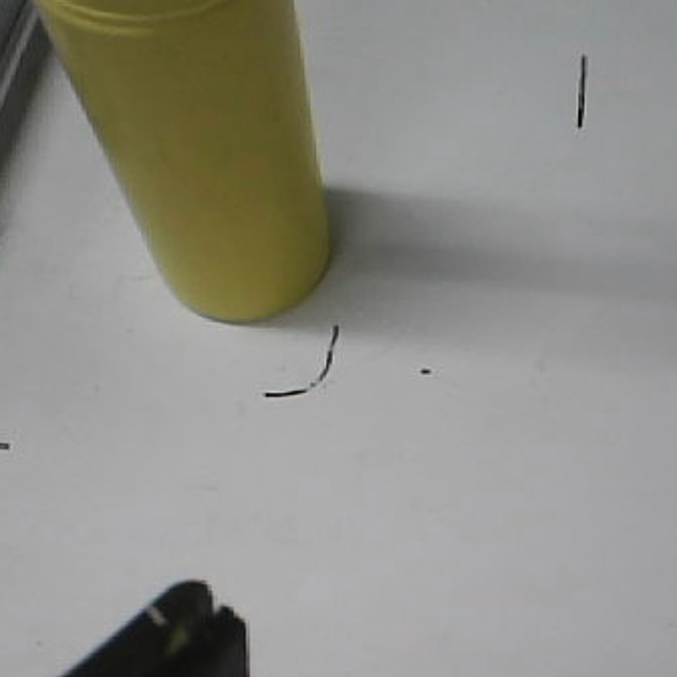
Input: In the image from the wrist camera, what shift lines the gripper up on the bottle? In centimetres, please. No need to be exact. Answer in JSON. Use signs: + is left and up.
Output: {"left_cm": 8, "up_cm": 7}
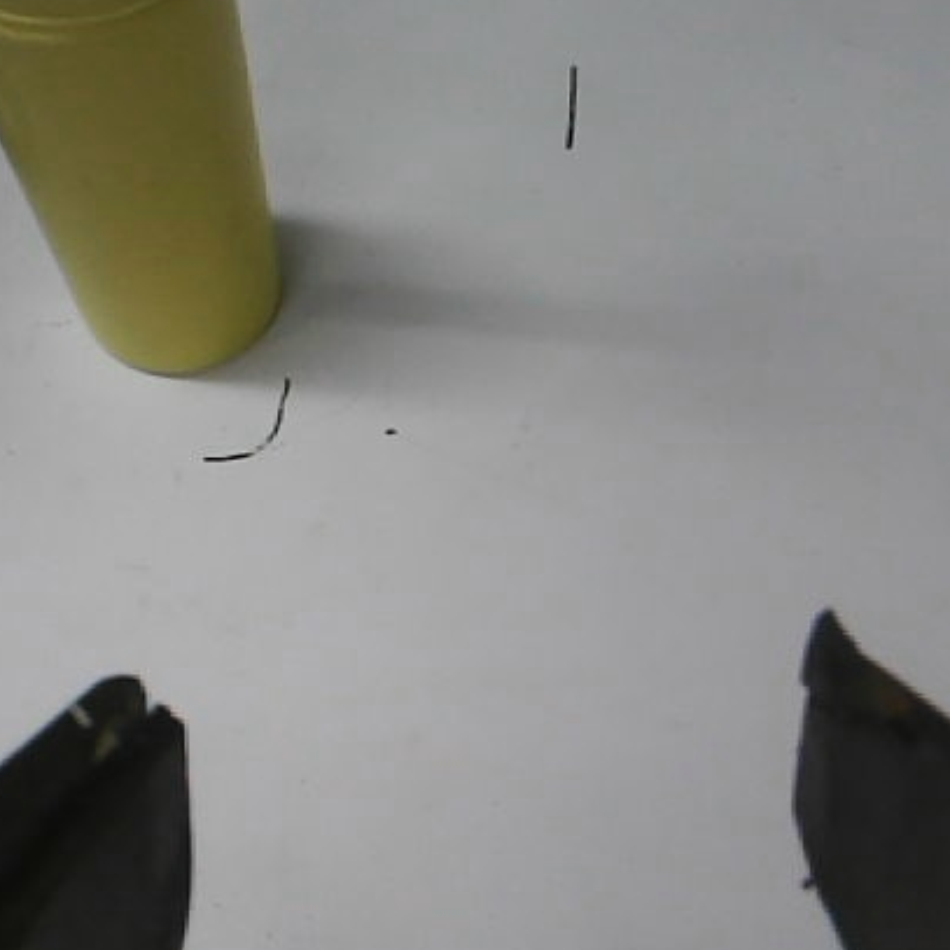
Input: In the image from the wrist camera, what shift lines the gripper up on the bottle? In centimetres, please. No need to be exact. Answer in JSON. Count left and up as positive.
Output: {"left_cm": 8, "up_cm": 7}
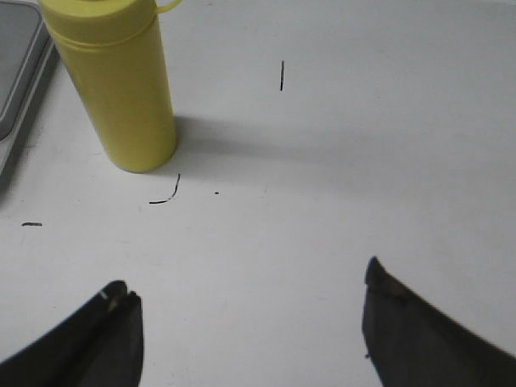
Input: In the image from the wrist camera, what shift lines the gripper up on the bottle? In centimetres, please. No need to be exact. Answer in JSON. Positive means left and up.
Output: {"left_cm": 8, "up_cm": 7}
